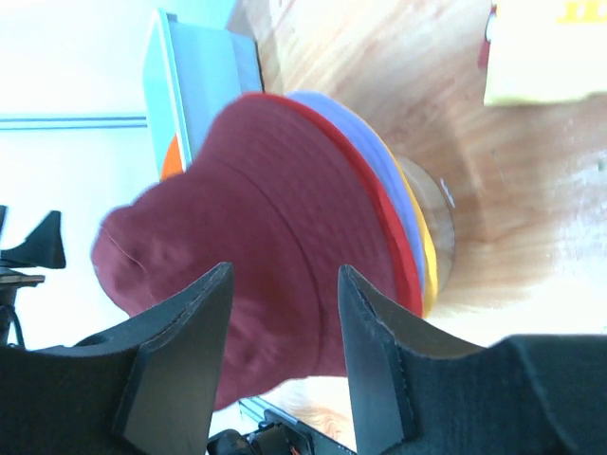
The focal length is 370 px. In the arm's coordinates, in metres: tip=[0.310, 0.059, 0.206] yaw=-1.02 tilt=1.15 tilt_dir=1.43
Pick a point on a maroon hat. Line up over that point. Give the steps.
Maroon hat: at (270, 201)
Where the gripper would land: (542, 218)
Gap right in the picture ≈ -0.076 m
Gap up in the picture ≈ 0.014 m
Picture right, in the arm's axes = (cos(yaw), sin(yaw)) = (cos(-1.02), sin(-1.02)) = (0.523, -0.852)
Picture up, in the arm's axes = (-sin(yaw), cos(yaw)) = (0.852, 0.523)
Move = gap right · picture right + gap up · picture up = -0.076 · (0.523, -0.852) + 0.014 · (0.852, 0.523) = (-0.028, 0.072) m
New position = tip + move = (0.310, 0.059) + (-0.028, 0.072) = (0.282, 0.131) m
Distance to move = √((-0.028)² + 0.072²) = 0.077 m
Lined up before moving (within 0.02 m)? 0.077 ≥ 0.02, so no
